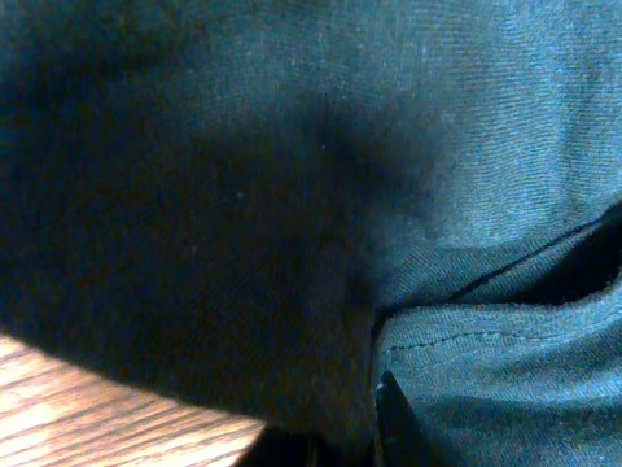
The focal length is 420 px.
**Looking at this photo, what's the depth of the spot at pixel (248, 144) (millimeters)? A rough figure will do.**
86 millimetres

**I'd like to know the distance between the spot at pixel (575, 125) and the spot at pixel (609, 108). Give it in millimeters. A rough figure will do.**
8 millimetres

**Find the real distance, not the image one, between the spot at pixel (248, 144) and the spot at pixel (397, 107). Give it in millimeters. A rough figure will do.**
31 millimetres

**Work out how far the spot at pixel (575, 125) is from the camera's viewpoint. Give it in millimeters. A rough figure will do.**
85 millimetres

